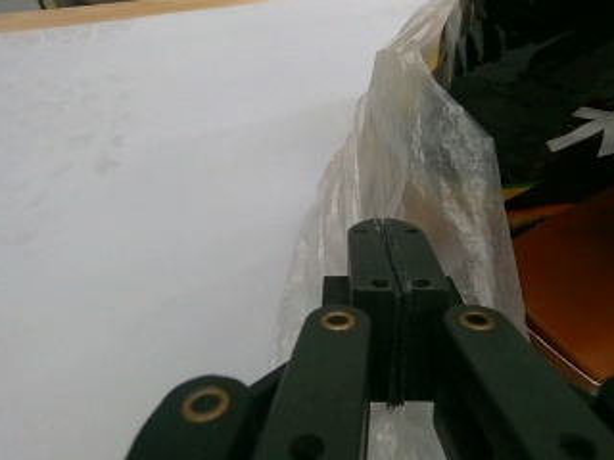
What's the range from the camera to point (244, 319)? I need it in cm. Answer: Roughly 17.5 cm.
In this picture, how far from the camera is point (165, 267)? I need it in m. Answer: The camera is 0.191 m from point (165, 267).
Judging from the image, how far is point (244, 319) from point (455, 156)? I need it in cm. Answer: About 11.1 cm.
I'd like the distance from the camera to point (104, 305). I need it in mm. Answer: Looks like 178 mm.
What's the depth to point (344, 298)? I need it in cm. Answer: 8.9 cm.
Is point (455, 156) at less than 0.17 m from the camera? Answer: yes
